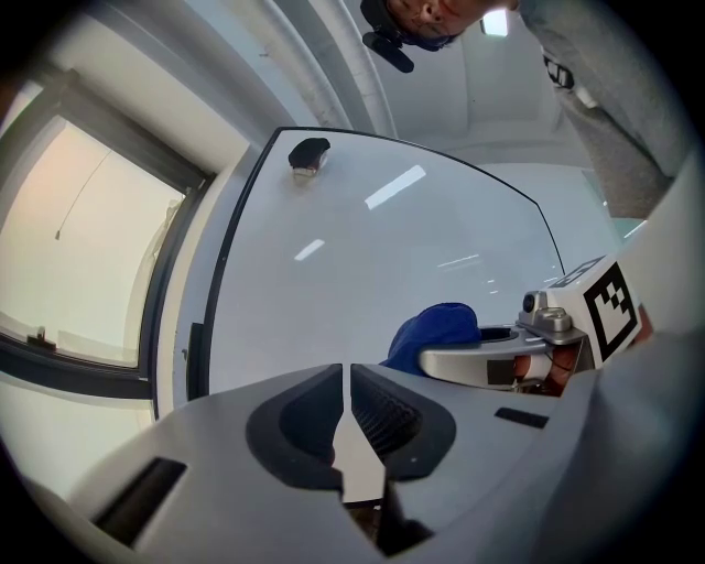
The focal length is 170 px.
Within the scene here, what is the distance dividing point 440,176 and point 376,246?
33.7 centimetres

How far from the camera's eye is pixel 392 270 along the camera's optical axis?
290 mm

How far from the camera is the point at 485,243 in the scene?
0.355m

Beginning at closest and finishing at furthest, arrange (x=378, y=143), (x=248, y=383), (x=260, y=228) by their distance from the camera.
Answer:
1. (x=248, y=383)
2. (x=260, y=228)
3. (x=378, y=143)

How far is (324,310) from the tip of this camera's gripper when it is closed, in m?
0.153

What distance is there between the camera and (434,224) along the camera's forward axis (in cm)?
34.0

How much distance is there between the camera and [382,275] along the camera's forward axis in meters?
0.284

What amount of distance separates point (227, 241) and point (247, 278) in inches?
3.57

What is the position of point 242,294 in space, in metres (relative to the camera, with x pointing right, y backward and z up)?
(-0.179, -0.242, -0.022)

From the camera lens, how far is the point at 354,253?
28.9 centimetres

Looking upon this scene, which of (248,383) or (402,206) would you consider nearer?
(248,383)

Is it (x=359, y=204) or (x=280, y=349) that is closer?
(x=280, y=349)

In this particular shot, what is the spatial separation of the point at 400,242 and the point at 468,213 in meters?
0.257

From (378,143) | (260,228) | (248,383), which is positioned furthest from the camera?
(378,143)

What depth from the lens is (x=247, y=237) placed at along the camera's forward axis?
27.0 cm

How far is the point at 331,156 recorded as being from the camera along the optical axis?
0.360m

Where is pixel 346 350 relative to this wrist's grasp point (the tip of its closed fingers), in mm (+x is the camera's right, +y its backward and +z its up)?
(-18, -130, -52)

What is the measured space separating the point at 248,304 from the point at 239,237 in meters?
0.131

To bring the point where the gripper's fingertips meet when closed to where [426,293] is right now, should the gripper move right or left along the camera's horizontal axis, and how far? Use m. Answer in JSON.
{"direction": "right", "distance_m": 0.127}

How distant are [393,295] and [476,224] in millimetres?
329

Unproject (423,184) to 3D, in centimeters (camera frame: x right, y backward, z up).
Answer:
(18.4, -37.7, 25.4)

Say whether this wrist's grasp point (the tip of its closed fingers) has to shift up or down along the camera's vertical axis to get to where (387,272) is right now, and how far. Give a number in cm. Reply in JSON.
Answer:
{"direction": "up", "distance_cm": 6.9}

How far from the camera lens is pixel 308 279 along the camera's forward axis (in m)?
0.264

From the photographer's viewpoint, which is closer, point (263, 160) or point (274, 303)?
point (274, 303)

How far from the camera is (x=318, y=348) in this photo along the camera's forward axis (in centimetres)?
23.6

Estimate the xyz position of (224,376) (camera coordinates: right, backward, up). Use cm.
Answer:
(-20.1, -20.0, -14.8)

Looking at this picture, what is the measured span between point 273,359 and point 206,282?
195 millimetres
